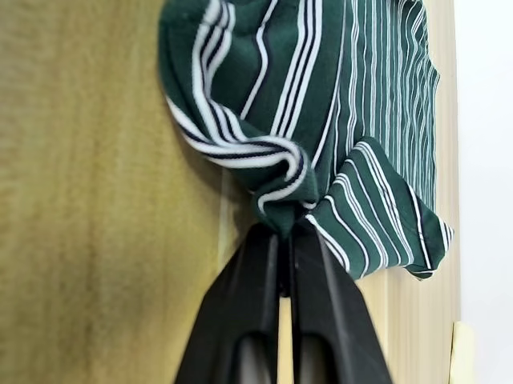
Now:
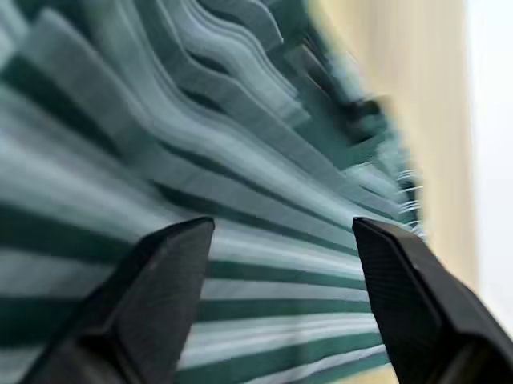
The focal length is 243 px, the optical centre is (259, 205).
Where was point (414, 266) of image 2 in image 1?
on the gripper
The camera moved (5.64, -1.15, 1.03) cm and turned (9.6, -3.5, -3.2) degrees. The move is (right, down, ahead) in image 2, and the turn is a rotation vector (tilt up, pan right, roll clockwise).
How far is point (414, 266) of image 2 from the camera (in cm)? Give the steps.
Same point in image 1: it moves with the camera, so can't triangulate
Depth by eye: about 6.0 cm
